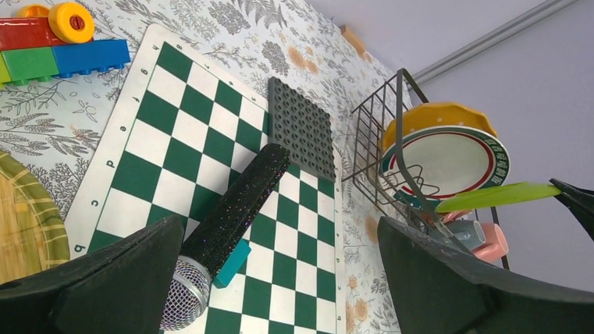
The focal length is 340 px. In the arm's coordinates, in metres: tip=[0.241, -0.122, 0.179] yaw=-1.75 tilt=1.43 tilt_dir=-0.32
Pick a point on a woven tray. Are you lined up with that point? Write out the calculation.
Woven tray: at (8, 236)
Where the gripper would land, going straight down: (125, 281)
Error right in the picture ~ -0.081 m
Error up in the picture ~ 0.013 m
Picture right, in the arm's axes = (cos(yaw), sin(yaw)) = (cos(-1.75), sin(-1.75)) = (-0.178, -0.984)
Picture up, in the arm's axes = (-sin(yaw), cos(yaw)) = (0.984, -0.178)
Move = error right * picture right + error up * picture up = -0.081 * (-0.178, -0.984) + 0.013 * (0.984, -0.178) = (0.027, 0.077) m
Target = tip + move = (0.241, -0.122) + (0.027, 0.077) = (0.268, -0.045) m
Length of the move = sqrt(0.027**2 + 0.077**2) = 0.082 m
Lined up (within 0.02 m)? 0.082 >= 0.02, so no
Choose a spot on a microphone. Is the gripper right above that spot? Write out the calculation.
Microphone: at (211, 243)
Where the gripper would land, going straight down: (125, 281)
Error right in the picture ~ 0.047 m
Error up in the picture ~ 0.032 m
Picture right, in the arm's axes = (cos(yaw), sin(yaw)) = (cos(-1.75), sin(-1.75)) = (-0.178, -0.984)
Picture up, in the arm's axes = (-sin(yaw), cos(yaw)) = (0.984, -0.178)
Move = error right * picture right + error up * picture up = 0.047 * (-0.178, -0.984) + 0.032 * (0.984, -0.178) = (0.023, -0.052) m
Target = tip + move = (0.241, -0.122) + (0.023, -0.052) = (0.264, -0.174) m
Length of the move = sqrt(0.023**2 + (-0.052)**2) = 0.057 m
Lined up (within 0.02 m)? 0.057 >= 0.02, so no
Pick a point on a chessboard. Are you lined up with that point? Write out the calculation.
Chessboard: at (185, 136)
Where the gripper would land, going straight down: (125, 281)
Error right in the picture ~ 0.028 m
Error up in the picture ~ 0.149 m
Picture right, in the arm's axes = (cos(yaw), sin(yaw)) = (cos(-1.75), sin(-1.75)) = (-0.178, -0.984)
Picture up, in the arm's axes = (-sin(yaw), cos(yaw)) = (0.984, -0.178)
Move = error right * picture right + error up * picture up = 0.028 * (-0.178, -0.984) + 0.149 * (0.984, -0.178) = (0.142, -0.054) m
Target = tip + move = (0.241, -0.122) + (0.142, -0.054) = (0.383, -0.176) m
Length of the move = sqrt(0.142**2 + (-0.054)**2) = 0.152 m
Lined up (within 0.02 m)? 0.152 >= 0.02, so no
